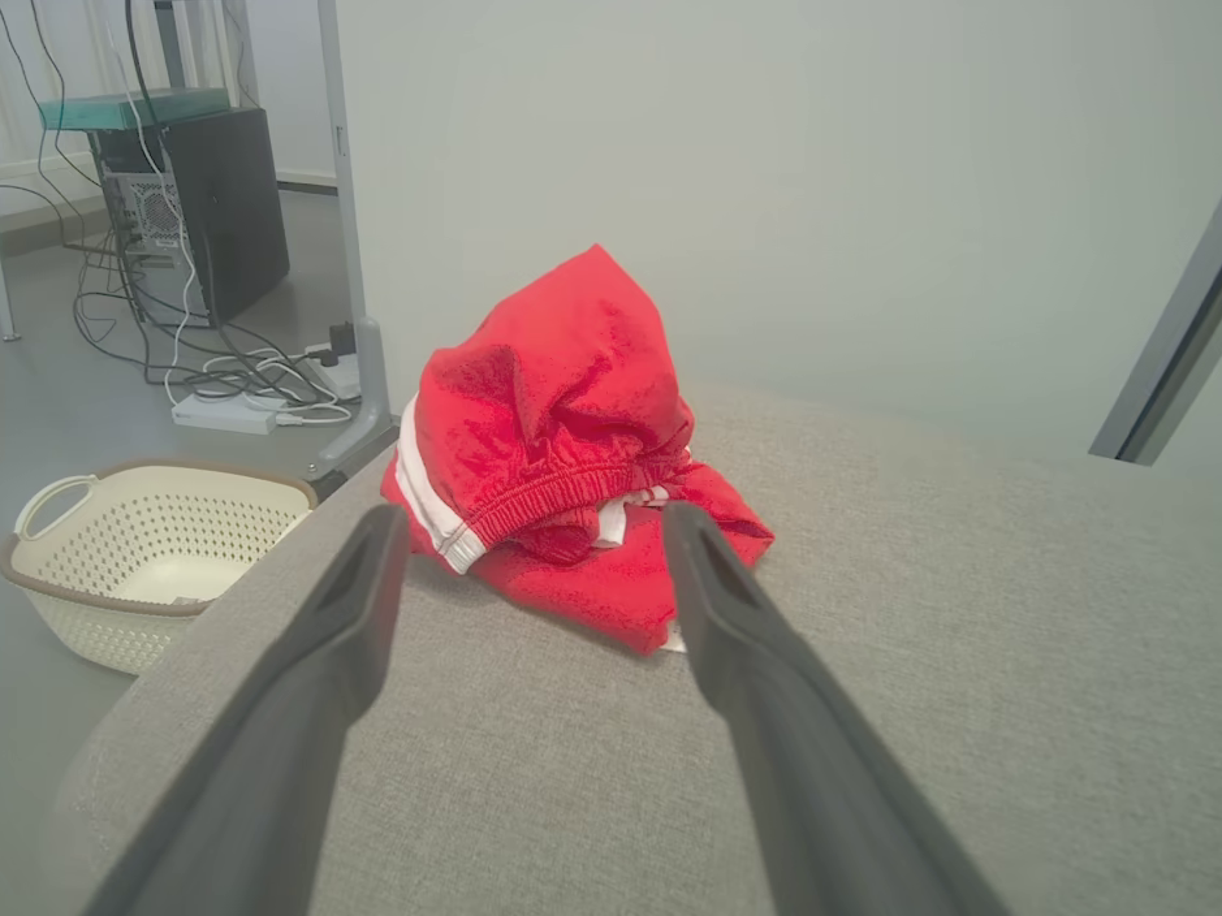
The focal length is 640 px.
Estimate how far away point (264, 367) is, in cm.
139.8
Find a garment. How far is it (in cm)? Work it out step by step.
Location: (558, 462)
Edge pixels: (477, 327), (659, 646)
Size in the image = √((659 − 477)² + (646 − 327)²) = 367 px
Real size ≈ 17.1 cm
Distance = focal length × real size ÷ size in the image = 640 × 17.1 ÷ 367 = 29.8 cm
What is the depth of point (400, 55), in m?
0.77
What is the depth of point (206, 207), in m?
1.52
